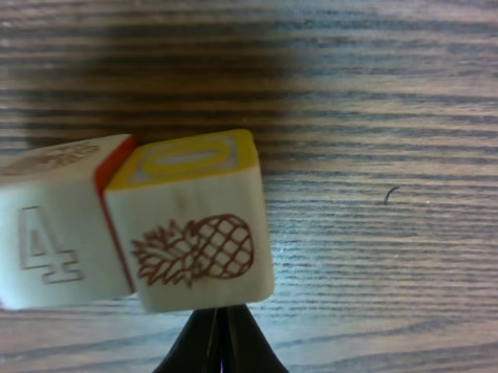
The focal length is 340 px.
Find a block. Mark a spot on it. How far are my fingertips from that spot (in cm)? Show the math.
Where the fingertips would meet: at (219, 312), depth ≈ 9.5 cm
Block: at (185, 189), depth ≈ 6.1 cm
Forward = object depth - fingertip depth = 6.1 - 9.5 = -3.4 cm
Right of the fingertips ≈ -0.6 cm
Down from the fingertips ≈ -3.5 cm
Total distance = √(forward² + right² + down²) = √((-3.4)² + (-0.6)² + (-3.5)²) = 4.9 cm
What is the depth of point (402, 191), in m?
0.095
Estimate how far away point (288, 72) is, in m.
0.083
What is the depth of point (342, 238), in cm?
10.1
